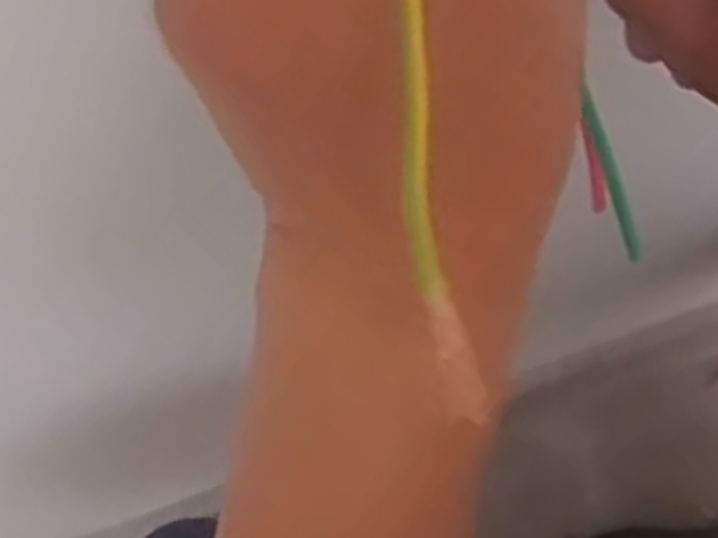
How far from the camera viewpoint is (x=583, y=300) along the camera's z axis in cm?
82.7

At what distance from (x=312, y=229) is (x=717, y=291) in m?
0.62

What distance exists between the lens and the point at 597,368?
864 millimetres

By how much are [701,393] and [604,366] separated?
0.08m

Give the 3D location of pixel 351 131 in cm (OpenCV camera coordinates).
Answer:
(-0.2, -2.7, 22.0)

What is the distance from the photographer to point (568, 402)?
0.89 m

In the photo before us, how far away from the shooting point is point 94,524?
75.6cm

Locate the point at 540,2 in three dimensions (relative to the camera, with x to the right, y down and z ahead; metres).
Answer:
(0.033, -0.049, 0.208)

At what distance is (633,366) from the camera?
0.89 m

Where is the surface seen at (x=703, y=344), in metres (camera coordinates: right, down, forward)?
(0.265, 0.059, 0.886)

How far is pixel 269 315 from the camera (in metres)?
0.26

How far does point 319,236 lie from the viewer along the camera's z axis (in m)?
0.24

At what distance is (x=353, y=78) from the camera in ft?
0.69

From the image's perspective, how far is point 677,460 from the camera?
88.5cm
